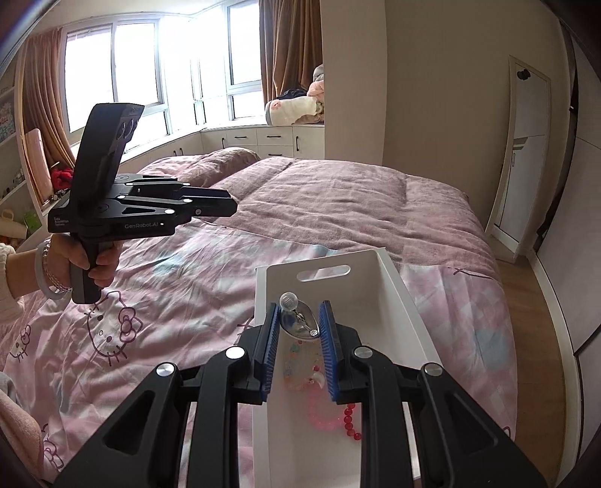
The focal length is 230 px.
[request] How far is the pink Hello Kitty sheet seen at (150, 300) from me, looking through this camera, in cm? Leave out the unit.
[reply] 38.3
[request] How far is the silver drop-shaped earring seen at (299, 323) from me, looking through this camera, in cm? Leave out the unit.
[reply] 12.3
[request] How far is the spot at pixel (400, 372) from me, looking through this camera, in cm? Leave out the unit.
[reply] 6.9
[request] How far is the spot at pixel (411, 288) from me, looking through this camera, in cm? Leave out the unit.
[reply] 36.5
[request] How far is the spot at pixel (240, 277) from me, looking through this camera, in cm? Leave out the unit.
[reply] 42.8
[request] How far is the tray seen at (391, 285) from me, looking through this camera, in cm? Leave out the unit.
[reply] 27.1
